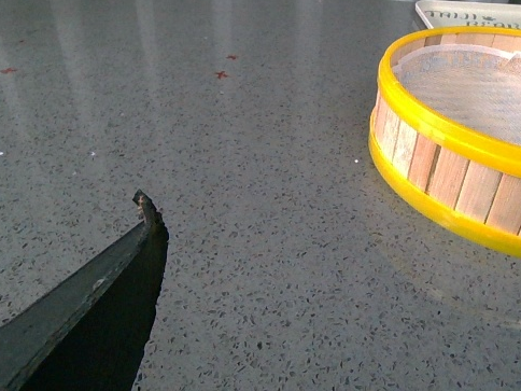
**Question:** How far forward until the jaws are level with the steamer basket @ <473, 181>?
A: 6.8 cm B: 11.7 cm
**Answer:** B

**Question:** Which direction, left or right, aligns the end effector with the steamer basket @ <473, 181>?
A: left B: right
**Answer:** B

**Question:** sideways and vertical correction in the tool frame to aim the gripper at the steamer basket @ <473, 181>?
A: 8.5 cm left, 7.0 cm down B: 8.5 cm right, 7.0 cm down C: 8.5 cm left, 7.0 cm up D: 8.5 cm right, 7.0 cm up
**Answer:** B

